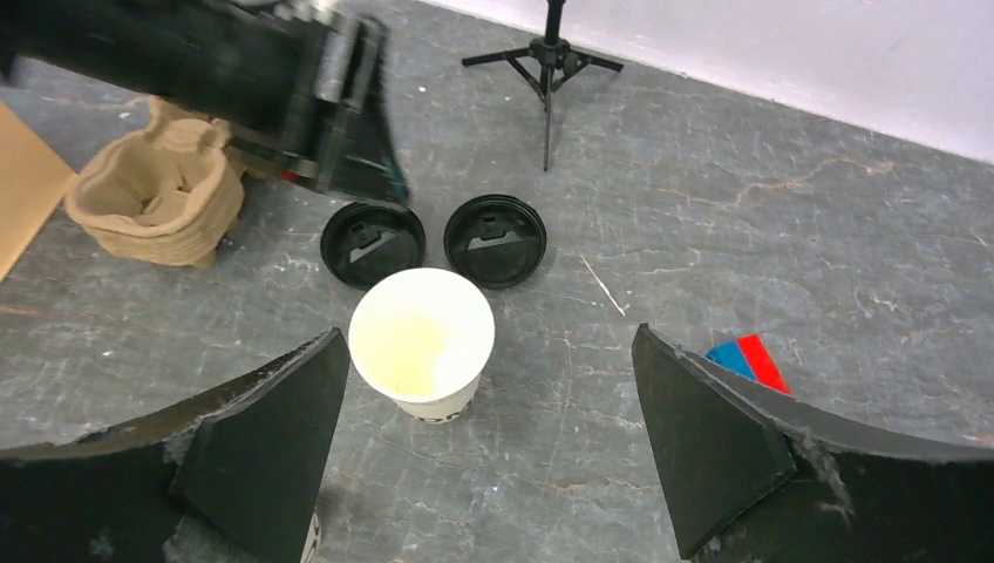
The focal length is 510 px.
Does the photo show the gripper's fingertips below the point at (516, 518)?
No
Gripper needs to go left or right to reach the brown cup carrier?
Left
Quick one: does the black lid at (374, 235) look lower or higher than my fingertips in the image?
Higher
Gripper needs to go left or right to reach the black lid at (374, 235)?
Left
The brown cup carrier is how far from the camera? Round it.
44 centimeters
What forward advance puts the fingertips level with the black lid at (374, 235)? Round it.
25 centimeters
